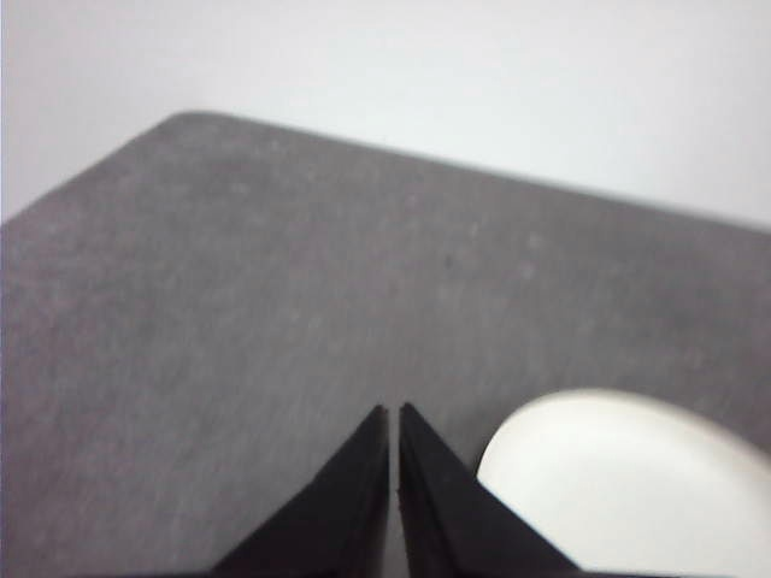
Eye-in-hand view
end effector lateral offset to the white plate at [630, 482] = Right 136 mm
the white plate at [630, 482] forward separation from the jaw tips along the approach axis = 155 mm
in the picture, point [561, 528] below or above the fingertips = Below
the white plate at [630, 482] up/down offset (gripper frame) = Down 146 mm
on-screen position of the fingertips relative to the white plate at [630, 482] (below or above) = Above
